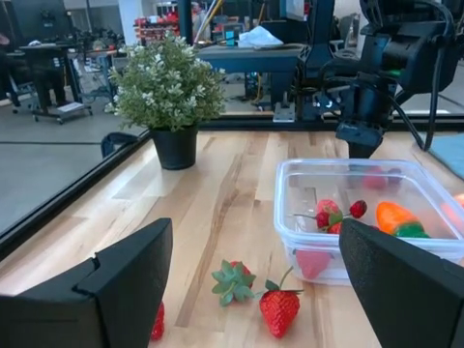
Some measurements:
The forward distance from the fingertips along the tool axis to the small red fruit at <313, 260> is 14 centimetres.
In this image, the potted plant at <169, 98> sits on the gripper's left.
To face the small red fruit at <313, 260> head-on, the hand should translate 7 centimetres to the right and 11 centimetres down.
The horizontal and vertical correction to target the strawberry at <233, 276> is 1 centimetre to the left and 13 centimetres down.
The forward distance from the fingertips along the tool axis to the potted plant at <169, 98> is 38 centimetres.
For the fingertips to be even with the strawberry at <233, 276>, the arm must advance 14 centimetres.
